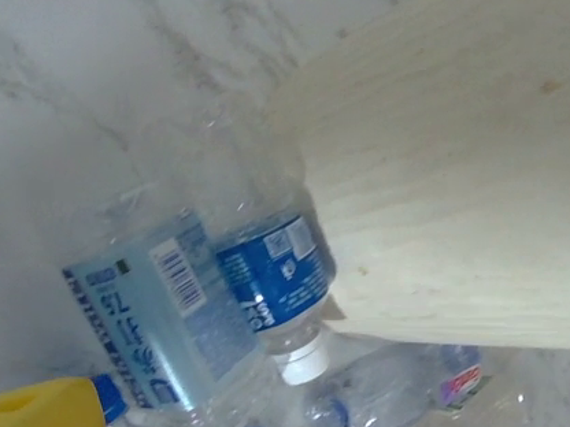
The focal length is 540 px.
Operator: In a mirrored copy of this image, which would be further right, the pale blue barcoded label at 154,296 or the Pocari Sweat bottle at 261,227?
Robot: the pale blue barcoded label
Operator: To place a cup beside the darker blue label at 276,273 on the side away from the pale blue barcoded label at 154,296, should it go right or left of the darker blue label at 276,273 in the image?
Robot: right
